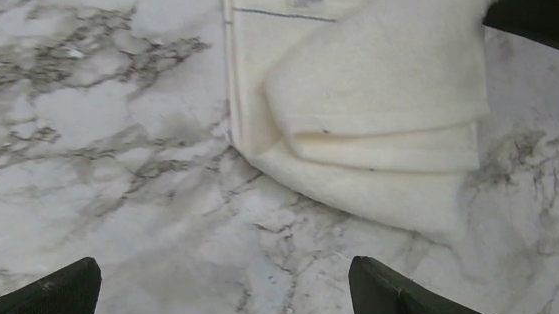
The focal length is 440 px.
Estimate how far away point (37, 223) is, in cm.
26.1
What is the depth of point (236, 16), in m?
0.320
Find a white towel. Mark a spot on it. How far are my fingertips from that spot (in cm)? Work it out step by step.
Where the fingertips would meet: pixel (223, 266), depth: about 14.9 cm
White towel: pixel (357, 71), depth: about 29.0 cm
Forward = object depth - fingertip depth = 29.0 - 14.9 = 14.1 cm
Right of the fingertips: about 8.3 cm
Down from the fingertips: about -11.3 cm
Distance = sqrt(forward^2 + right^2 + down^2) = sqrt(14.1^2 + 8.3^2 + (-11.3)^2) = 19.9 cm
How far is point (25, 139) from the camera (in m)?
0.267
